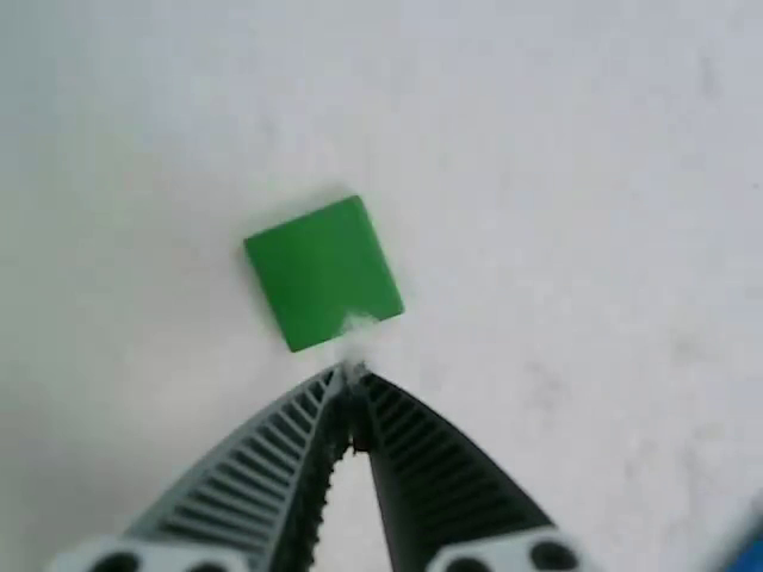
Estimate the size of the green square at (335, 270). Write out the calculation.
True size ~ 3.8 cm
Opposite edges: (265, 299), (383, 251)
Apparent size = sqrt((383 - 265)**2 + (299 - 251)**2) = 127 px
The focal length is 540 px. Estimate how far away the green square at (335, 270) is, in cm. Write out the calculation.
Depth = focal length * true size / apparent size = 540 * 3.8 / 127 = 16.2 cm
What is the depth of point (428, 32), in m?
0.148
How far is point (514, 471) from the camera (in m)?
0.167
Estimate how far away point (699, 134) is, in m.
0.151
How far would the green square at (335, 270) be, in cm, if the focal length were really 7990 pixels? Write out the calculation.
Depth = focal length * true size / apparent size = 7990 * 3.8 / 127 = 239.1 cm
